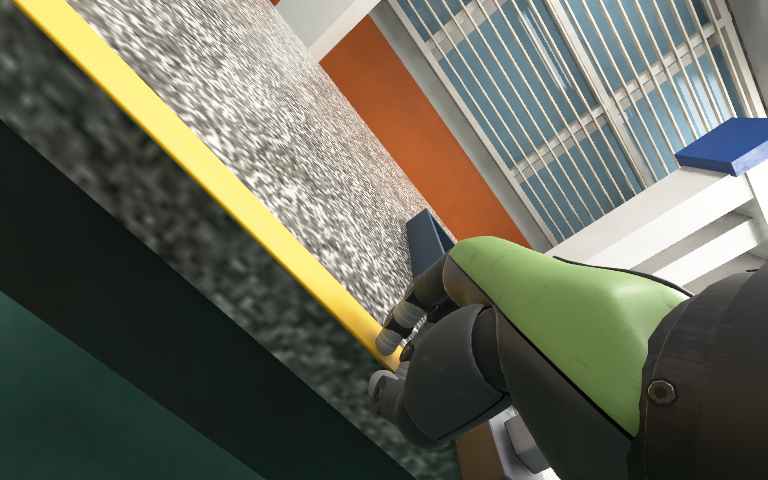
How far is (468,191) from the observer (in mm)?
2973

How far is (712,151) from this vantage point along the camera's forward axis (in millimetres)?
2194

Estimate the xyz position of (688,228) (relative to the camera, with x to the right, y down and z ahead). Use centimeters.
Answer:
(212.9, -8.0, 222.8)

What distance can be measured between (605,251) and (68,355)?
111.25 inches

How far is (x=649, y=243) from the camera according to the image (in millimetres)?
2275

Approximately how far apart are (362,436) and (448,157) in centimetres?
282.9

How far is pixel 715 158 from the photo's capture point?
2.13 m

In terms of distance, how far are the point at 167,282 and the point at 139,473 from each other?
2.843 ft

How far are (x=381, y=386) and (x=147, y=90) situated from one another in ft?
0.60

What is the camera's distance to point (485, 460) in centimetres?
18.2

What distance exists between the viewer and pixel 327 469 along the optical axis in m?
0.26

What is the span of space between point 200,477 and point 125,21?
1.04 m

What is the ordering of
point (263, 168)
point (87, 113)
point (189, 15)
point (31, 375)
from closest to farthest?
point (87, 113) → point (263, 168) → point (189, 15) → point (31, 375)

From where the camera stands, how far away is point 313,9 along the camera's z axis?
171.9 centimetres

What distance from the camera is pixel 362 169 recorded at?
531mm

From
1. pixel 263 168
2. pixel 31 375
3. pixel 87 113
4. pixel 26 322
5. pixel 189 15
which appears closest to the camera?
pixel 87 113

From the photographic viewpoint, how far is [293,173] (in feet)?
0.86

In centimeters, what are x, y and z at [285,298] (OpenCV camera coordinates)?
(-5.5, 3.3, 17.8)

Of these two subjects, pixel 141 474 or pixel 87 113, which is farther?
pixel 141 474

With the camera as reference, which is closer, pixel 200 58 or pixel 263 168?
pixel 263 168

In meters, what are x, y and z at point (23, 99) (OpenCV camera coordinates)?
(-0.161, -0.063, 0.143)

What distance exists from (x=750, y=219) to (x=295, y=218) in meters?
3.35

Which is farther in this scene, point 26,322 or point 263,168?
point 26,322
